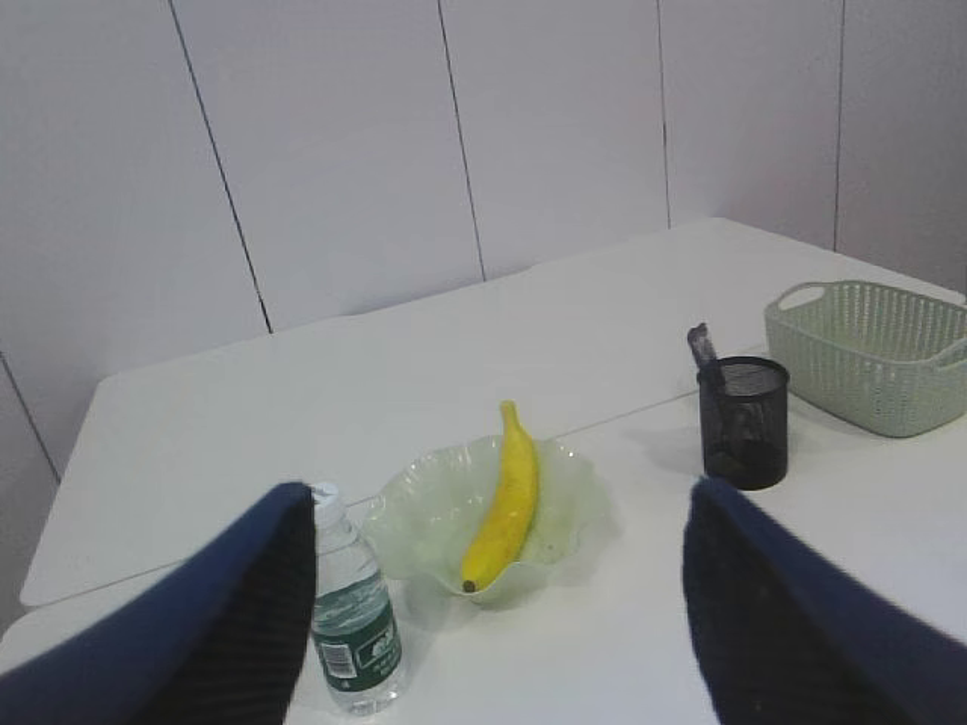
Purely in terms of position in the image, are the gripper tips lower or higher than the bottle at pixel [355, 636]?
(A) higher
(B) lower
(A) higher
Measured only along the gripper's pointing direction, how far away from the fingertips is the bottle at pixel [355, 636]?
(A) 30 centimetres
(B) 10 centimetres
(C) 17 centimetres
(A) 30 centimetres
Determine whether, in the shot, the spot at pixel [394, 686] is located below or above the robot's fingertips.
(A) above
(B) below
(B) below
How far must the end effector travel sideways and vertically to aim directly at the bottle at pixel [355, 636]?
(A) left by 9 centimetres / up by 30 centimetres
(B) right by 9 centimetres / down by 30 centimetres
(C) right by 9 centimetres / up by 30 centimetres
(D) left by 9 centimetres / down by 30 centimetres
(D) left by 9 centimetres / down by 30 centimetres
